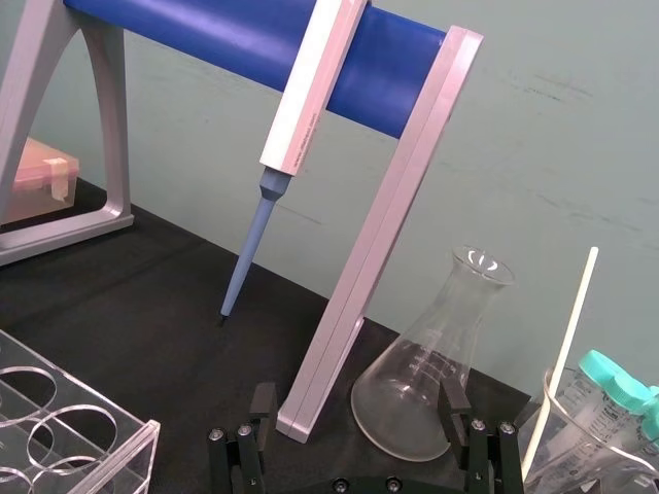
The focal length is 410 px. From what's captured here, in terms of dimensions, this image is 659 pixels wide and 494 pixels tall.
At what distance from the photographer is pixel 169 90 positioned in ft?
2.398

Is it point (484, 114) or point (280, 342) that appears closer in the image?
point (280, 342)

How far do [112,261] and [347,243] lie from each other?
0.402m

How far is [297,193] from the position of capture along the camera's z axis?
0.712m

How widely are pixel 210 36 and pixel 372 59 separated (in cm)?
10.9

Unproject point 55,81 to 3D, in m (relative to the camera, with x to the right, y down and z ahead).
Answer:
(-0.563, -0.348, 0.812)

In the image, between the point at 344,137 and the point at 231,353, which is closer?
the point at 231,353

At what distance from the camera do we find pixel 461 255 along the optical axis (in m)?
0.275

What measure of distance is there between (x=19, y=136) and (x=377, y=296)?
535 millimetres

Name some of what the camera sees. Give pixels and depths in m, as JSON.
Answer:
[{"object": "conical flask", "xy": [406, 396], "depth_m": 0.270}]

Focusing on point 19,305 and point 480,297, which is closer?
point 480,297

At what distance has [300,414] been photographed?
272mm

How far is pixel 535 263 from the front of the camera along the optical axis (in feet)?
1.976

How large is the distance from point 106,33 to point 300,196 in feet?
1.369

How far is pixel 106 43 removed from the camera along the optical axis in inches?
12.80

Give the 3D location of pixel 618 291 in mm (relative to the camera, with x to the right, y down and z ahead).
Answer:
(409, 55, 577)

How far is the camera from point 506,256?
0.613 metres

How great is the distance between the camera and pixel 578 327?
1.999 feet
